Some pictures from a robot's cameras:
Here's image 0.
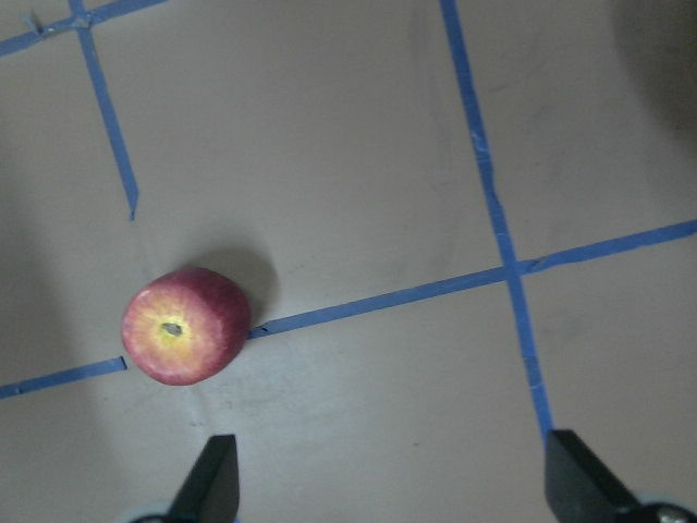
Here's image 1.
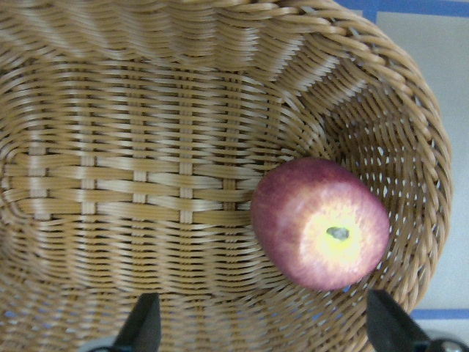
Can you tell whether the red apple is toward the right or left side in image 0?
left
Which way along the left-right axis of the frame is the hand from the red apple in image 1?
left
